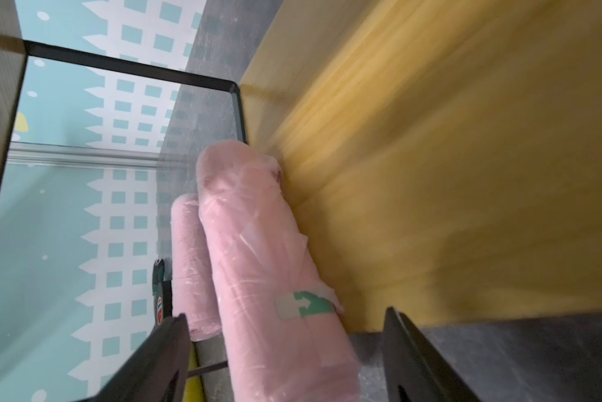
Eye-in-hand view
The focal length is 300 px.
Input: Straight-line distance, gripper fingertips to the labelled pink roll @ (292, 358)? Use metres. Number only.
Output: 0.027
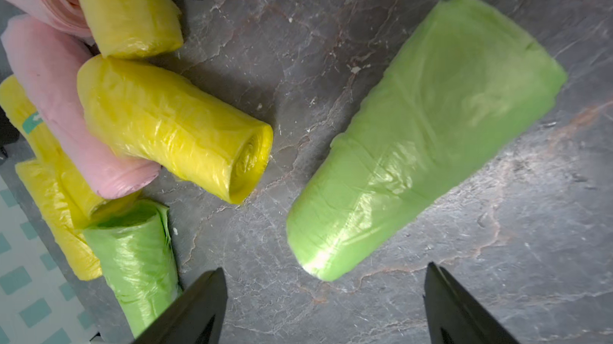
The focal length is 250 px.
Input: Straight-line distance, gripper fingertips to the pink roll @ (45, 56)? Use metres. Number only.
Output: 0.260
